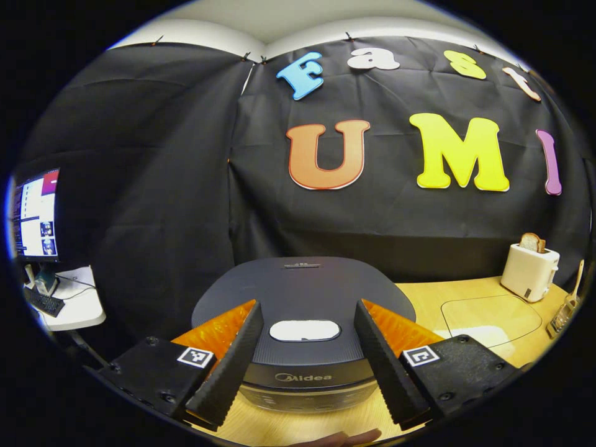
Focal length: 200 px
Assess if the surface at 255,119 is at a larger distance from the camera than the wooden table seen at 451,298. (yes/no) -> Yes.
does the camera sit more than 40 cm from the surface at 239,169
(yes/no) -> Yes.
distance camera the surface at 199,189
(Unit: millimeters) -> 703 mm.
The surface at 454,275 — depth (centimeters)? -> 46.4 cm.
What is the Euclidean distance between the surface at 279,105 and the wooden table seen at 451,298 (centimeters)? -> 101.9 cm.
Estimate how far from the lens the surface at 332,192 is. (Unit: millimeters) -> 604 mm.
